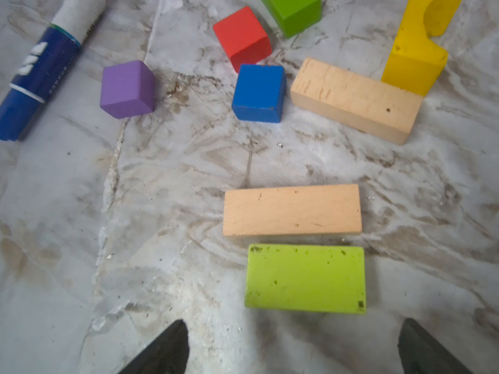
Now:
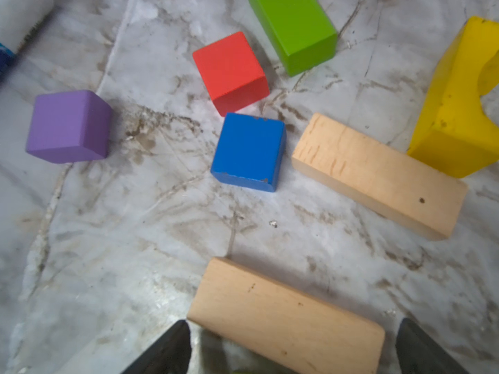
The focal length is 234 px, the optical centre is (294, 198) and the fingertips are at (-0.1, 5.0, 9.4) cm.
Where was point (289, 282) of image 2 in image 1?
[293, 183]
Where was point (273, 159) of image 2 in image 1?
[276, 94]
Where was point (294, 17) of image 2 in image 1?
out of view
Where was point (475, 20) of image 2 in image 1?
out of view
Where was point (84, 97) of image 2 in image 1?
[137, 65]
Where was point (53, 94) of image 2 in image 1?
[114, 66]
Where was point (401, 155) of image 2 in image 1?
[372, 80]
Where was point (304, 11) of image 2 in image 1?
out of view
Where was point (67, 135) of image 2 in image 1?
[128, 92]
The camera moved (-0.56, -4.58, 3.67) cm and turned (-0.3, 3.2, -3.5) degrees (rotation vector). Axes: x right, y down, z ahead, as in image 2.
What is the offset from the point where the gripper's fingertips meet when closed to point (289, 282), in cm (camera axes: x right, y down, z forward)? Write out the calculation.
Match in image 1: (293, 183)
Lens distortion: small
With the camera's turn undone = (293, 183) rotated by (0.3, -3.2, 3.5) degrees = (281, 181)
Shift in y = 181 - 282 = -101 px
Pixels from centre = 181 - 198 = -17 px
Depth = (focal length · move down - pixels from centre · move ahead) / shift = (234 · (-4.58) - (-17) · 3.67) / (-101) = (-1071.72 - (-62.39)) / (-101) = -1009.33 / (-101) = 10.0 cm
Right of the camera ≈ -0.2 cm
Down from the camera ≈ 3.4 cm
From the fingertips = (right, down, depth) - fingertips = (-0.2, 3.4, 10.0) - (-0.1, 5.0, 9.4) = (-0.1, -1.6, 0.6) cm
Between the fingers? maybe
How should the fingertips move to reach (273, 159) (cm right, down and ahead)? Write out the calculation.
Match in image 1: (276, 94)
Lens distortion: small, but non-square pixels can throw off triangulation
Depth by eye ≈ 10.6 cm
Right of the camera ≈ -1.0 cm
Down from the camera ≈ -1.6 cm
From the fingertips = (right, down, depth) - fingertips = (-1.0, -1.6, 10.6) - (-0.1, 5.0, 9.4) = (-0.9, -6.6, 1.2) cm
Between the fingers? no
